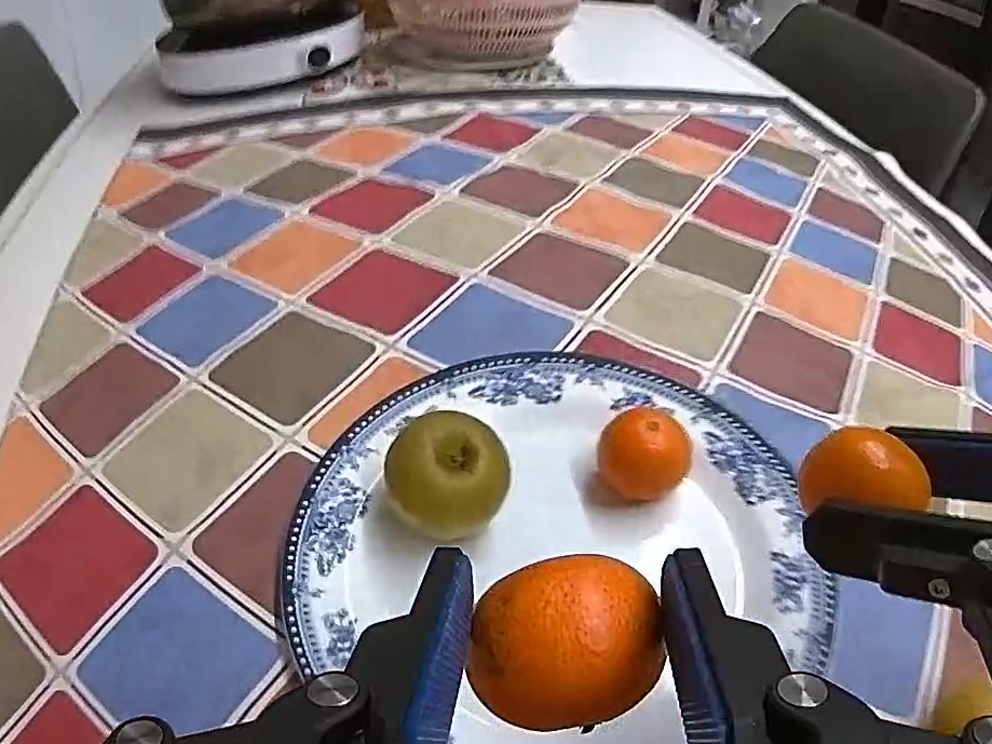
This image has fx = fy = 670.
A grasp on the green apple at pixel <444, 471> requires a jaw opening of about 5 cm.
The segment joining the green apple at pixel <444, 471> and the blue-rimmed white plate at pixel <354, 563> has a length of 5 cm.
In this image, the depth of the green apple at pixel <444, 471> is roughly 23 cm.
